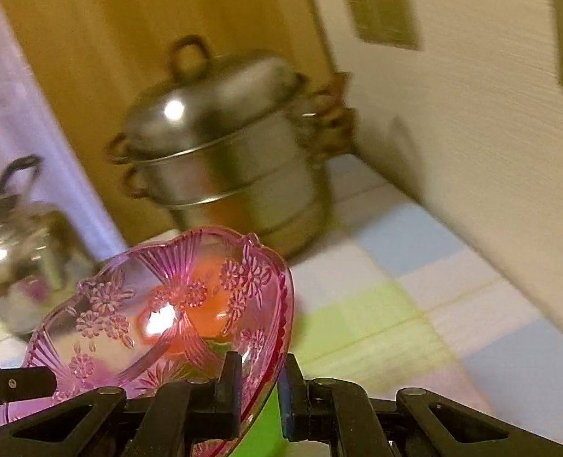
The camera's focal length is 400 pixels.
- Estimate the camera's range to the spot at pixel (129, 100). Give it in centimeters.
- I'd estimate 65.8 cm.
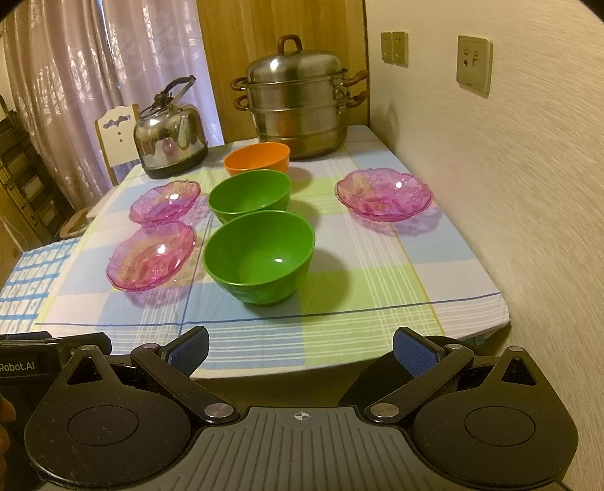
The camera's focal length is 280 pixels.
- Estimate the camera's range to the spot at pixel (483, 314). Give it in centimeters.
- I'd estimate 32.0 cm.
